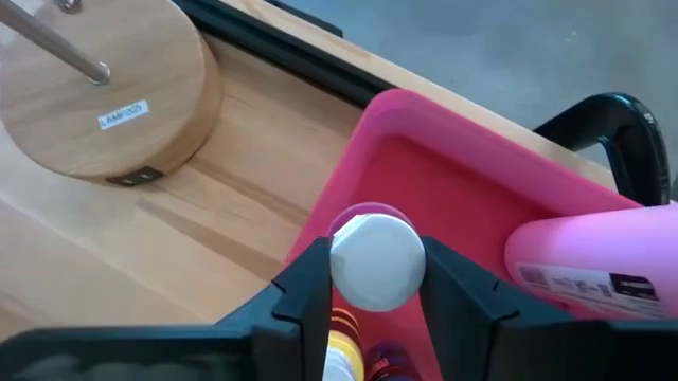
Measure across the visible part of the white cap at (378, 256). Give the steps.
Physical span ≈ 2.7 cm
Edges: (378, 214), (378, 311)
Span in the image = 311 - 214 = 97 px
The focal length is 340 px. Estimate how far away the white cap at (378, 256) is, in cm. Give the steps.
Distance = focal length * physical span / span in the image = 340 * 2.7 / 97 = 9.5 cm
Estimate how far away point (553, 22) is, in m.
1.21
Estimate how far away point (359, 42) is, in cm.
119.6
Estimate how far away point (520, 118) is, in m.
1.16
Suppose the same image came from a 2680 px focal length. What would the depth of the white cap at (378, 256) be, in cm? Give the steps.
Distance = focal length * physical span / span in the image = 2680 * 2.7 / 97 = 74.6 cm
